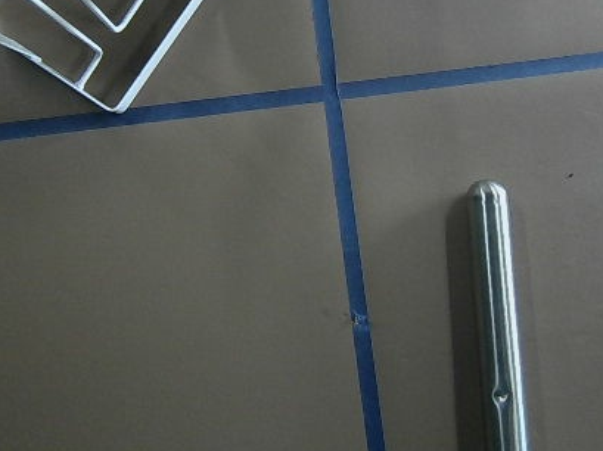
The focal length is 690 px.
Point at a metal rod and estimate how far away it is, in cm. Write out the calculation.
Location: (504, 398)
Edge pixels: (481, 331), (518, 329)
Size in the image = √((518 − 481)² + (331 − 329)²) = 37 px
True size ≈ 2.0 cm
Depth = focal length × true size / size in the image = 690 × 2.0 / 37 = 37.3 cm
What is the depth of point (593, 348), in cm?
40.2
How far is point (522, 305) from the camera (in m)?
0.40
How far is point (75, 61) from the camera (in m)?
0.40
